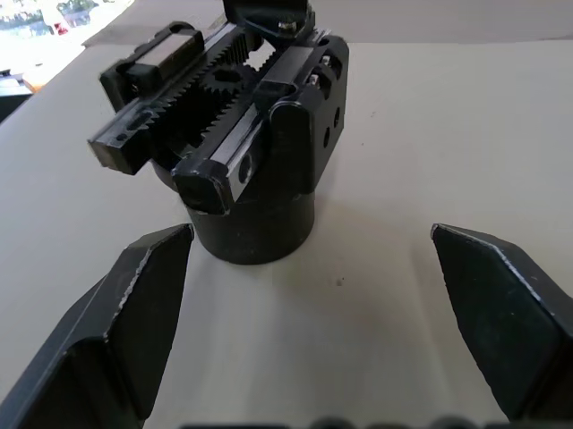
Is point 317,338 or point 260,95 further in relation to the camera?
point 317,338

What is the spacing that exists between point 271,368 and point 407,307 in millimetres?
49

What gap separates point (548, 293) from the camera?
0.063 m

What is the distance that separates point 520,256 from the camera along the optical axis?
7.1 centimetres

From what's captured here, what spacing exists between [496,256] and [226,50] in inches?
3.50

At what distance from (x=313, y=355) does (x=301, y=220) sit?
4.7 centimetres

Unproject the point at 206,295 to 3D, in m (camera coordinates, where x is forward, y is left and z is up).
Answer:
(0.131, 0.029, -0.031)

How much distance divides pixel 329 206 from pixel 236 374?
7.7cm

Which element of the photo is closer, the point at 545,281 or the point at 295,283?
the point at 545,281

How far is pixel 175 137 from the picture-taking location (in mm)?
91

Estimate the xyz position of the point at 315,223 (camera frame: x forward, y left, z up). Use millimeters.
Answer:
(149, -13, -5)

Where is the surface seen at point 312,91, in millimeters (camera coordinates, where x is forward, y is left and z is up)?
(79, -6, 27)

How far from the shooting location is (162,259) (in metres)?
0.077

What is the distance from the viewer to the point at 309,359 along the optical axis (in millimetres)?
110

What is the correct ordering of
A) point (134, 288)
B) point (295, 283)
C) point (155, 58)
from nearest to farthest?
point (134, 288), point (155, 58), point (295, 283)

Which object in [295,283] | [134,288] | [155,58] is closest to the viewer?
[134,288]

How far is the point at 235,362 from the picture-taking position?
0.112 metres

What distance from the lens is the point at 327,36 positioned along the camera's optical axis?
10.1 centimetres

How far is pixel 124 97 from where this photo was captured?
0.304ft

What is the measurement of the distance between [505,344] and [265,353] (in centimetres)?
6.9

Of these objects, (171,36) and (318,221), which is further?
(318,221)

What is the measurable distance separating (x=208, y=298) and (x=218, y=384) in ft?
0.104

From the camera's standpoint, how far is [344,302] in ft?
0.401
